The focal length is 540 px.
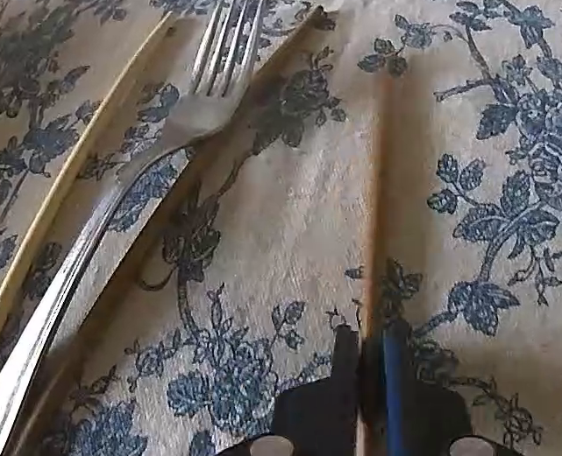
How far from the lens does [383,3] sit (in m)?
0.197

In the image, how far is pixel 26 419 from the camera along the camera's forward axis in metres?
0.128

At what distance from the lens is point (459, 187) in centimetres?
14.9

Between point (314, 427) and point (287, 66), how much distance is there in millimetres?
131

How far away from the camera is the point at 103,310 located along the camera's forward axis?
0.144 meters

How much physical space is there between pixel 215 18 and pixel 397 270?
0.419ft

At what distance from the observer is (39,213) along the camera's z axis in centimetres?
16.0

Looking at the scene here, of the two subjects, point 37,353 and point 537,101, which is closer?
point 37,353

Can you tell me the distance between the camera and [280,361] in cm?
13.0

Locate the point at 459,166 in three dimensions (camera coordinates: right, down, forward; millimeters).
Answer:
(53, -18, 153)

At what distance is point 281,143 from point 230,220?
0.099ft

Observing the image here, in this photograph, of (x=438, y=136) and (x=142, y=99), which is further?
(x=142, y=99)

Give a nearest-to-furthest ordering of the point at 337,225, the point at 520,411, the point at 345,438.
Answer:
the point at 345,438
the point at 520,411
the point at 337,225

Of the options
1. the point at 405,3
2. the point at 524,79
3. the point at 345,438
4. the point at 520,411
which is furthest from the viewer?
the point at 405,3

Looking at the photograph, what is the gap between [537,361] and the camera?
0.120m

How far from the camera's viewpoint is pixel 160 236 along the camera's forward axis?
0.154 m

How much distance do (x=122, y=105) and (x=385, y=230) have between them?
10.4 cm

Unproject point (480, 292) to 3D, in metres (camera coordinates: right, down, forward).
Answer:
(0.051, 0.017, 0.131)

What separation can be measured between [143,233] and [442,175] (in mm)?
88

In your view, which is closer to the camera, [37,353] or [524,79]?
[37,353]

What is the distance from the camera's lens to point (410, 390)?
3.70 inches

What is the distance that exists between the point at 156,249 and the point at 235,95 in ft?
0.197

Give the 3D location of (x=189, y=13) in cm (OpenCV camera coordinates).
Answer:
(-4.0, -8.7, 20.8)
